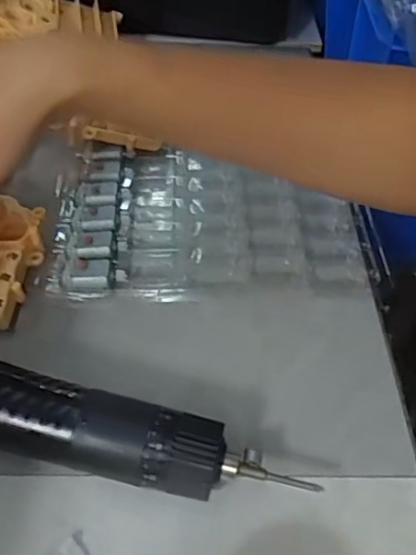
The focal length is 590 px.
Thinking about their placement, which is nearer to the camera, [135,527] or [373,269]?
[135,527]

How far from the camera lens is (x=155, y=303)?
0.34 meters

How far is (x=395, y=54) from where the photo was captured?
34.5 cm

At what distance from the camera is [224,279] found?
1.159 ft

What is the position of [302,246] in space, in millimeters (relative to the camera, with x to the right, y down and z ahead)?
(60, -20, 377)

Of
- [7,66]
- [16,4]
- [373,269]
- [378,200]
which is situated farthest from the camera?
[16,4]

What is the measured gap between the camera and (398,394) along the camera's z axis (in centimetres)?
29.6

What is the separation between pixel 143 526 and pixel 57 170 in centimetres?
24.1

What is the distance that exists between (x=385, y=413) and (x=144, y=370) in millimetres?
122

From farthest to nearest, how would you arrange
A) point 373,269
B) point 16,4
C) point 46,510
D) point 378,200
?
point 16,4 → point 373,269 → point 378,200 → point 46,510

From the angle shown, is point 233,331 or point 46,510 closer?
point 46,510

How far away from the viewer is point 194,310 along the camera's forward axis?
1.107 ft

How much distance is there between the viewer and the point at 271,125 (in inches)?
10.73

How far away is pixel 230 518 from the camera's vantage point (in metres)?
0.26

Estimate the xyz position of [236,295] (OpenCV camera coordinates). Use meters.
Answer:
(0.016, 0.010, 0.346)

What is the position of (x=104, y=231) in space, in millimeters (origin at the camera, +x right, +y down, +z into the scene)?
(-63, -28, 357)

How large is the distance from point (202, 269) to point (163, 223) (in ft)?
0.15

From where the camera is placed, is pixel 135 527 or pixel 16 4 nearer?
pixel 135 527

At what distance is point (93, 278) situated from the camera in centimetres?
33.0

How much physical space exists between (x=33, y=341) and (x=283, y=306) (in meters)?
0.14

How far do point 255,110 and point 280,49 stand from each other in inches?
12.92

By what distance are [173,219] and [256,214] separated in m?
0.06

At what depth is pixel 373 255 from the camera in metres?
0.36
